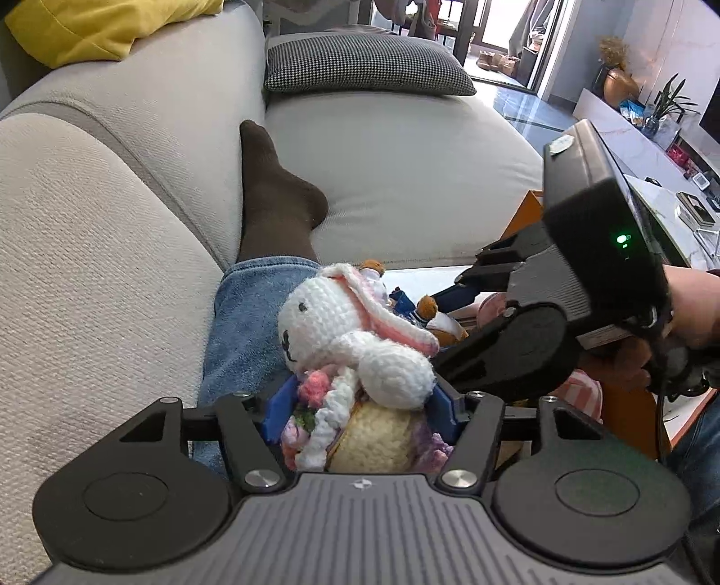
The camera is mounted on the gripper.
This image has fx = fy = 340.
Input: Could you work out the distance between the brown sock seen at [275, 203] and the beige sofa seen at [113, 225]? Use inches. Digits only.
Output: 8.7
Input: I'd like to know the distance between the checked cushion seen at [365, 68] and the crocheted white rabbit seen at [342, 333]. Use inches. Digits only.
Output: 28.1
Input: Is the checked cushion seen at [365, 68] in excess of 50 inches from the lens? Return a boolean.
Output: False
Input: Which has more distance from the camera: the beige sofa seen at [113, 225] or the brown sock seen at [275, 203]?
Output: brown sock
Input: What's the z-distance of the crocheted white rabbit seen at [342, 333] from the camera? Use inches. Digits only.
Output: 5.5
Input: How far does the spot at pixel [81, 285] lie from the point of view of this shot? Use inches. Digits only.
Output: 5.4
